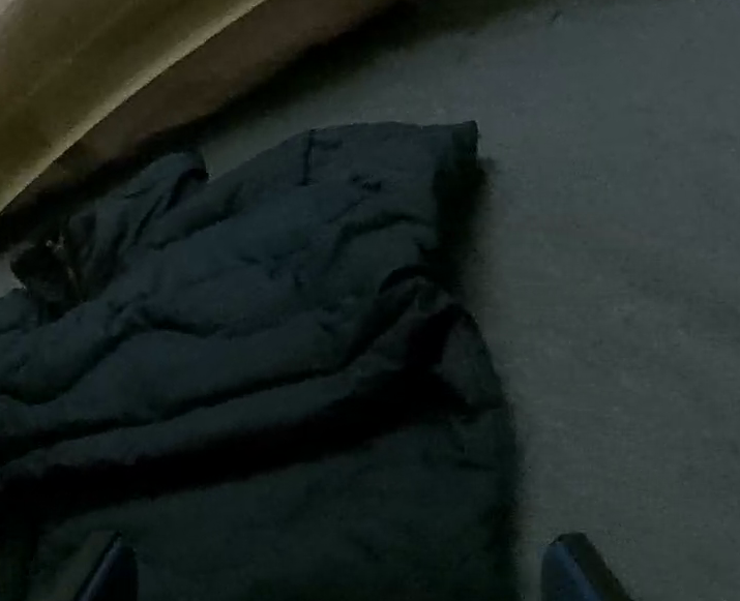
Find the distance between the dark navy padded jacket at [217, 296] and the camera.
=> Around 31.3 cm
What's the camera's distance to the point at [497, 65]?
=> Around 45.8 cm
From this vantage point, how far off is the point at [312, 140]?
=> Around 39.5 cm
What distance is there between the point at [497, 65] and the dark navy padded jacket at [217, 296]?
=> Around 28.9 cm
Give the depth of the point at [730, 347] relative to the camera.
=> Around 20.9 cm
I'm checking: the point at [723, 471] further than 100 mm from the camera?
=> Yes
